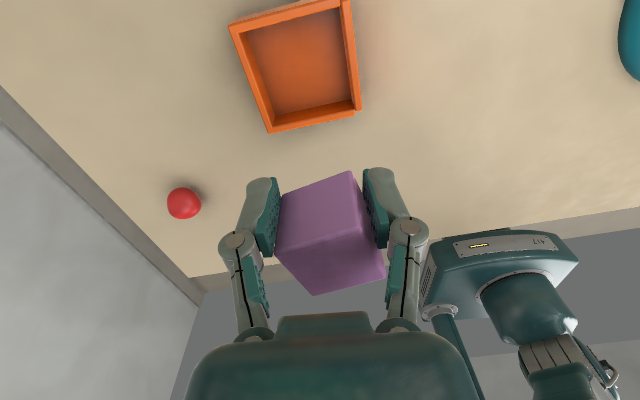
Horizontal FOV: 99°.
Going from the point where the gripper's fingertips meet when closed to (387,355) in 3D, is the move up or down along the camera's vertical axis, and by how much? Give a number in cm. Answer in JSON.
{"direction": "down", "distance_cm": 3.0}

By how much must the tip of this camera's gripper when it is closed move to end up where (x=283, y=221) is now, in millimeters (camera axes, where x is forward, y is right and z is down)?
(-5, -16, 9)

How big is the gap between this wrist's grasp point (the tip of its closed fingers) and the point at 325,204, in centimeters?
1.0

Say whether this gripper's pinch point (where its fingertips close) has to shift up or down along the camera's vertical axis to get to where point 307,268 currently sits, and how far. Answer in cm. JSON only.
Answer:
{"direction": "down", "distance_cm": 2.8}

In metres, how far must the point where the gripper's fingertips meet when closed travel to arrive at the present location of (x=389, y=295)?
0.05

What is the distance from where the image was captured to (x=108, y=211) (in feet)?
4.75

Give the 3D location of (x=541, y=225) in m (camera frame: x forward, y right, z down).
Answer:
(1.757, 1.422, 0.164)

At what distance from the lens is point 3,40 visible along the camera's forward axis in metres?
0.26

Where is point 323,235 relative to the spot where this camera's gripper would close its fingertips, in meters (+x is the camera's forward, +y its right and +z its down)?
(-0.021, 0.001, 0.013)

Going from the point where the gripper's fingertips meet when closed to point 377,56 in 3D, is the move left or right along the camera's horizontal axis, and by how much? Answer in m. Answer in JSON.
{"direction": "right", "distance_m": 0.059}

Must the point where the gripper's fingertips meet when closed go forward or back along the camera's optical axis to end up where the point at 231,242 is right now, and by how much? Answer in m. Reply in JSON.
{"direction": "back", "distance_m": 0.026}

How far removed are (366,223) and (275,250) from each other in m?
0.04

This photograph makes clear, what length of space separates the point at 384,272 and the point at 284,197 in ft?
0.18

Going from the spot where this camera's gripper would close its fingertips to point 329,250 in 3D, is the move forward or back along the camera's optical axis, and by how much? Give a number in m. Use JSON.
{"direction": "back", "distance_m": 0.018}

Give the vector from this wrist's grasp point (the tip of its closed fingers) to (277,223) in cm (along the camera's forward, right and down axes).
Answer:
(0.1, -1.9, 1.1)

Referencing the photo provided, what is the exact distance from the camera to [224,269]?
20.67 inches

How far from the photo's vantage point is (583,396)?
299mm

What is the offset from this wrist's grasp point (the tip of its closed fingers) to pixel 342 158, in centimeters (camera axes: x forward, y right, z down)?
(24.6, 3.0, -5.5)

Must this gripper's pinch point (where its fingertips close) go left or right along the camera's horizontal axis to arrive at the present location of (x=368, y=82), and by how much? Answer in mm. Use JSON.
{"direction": "right", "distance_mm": 53}

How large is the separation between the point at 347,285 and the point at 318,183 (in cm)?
4.6
